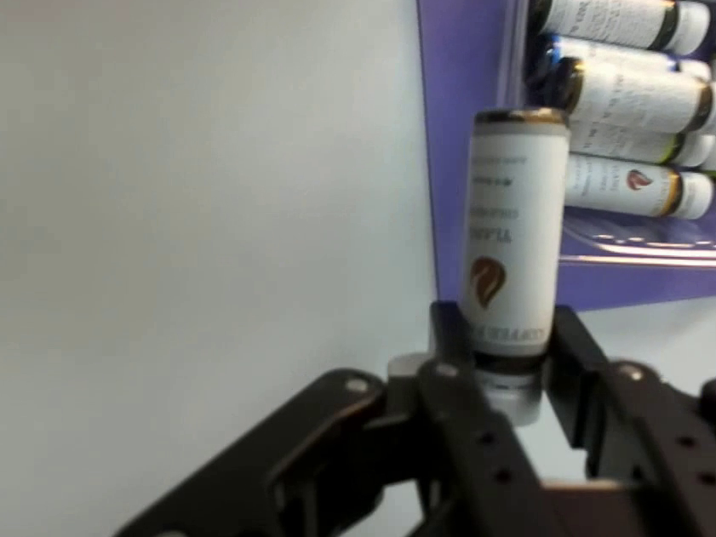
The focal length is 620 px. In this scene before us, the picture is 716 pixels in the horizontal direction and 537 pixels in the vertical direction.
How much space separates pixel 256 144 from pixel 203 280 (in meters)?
0.067

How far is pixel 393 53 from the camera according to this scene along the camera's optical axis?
281mm

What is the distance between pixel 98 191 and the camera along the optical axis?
0.926 ft

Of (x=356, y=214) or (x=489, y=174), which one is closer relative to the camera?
(x=489, y=174)

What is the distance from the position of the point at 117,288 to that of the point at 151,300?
0.051ft

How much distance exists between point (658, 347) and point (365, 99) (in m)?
0.195

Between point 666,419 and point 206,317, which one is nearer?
point 666,419

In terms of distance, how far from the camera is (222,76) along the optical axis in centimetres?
27.8

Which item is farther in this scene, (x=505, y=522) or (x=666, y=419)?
(x=666, y=419)

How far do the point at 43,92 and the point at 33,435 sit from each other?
156mm

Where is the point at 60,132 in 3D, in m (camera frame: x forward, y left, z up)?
(0.277, 0.127, 0.059)

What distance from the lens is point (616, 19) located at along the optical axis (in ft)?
0.852

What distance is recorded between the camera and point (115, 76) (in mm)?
275

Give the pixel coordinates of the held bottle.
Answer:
(515,231)

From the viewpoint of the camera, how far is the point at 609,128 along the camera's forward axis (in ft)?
0.861

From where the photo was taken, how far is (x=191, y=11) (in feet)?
0.893

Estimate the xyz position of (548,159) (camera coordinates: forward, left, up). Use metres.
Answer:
(0.144, -0.044, 0.025)

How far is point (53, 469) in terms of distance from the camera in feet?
0.995

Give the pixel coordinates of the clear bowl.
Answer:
(695,259)
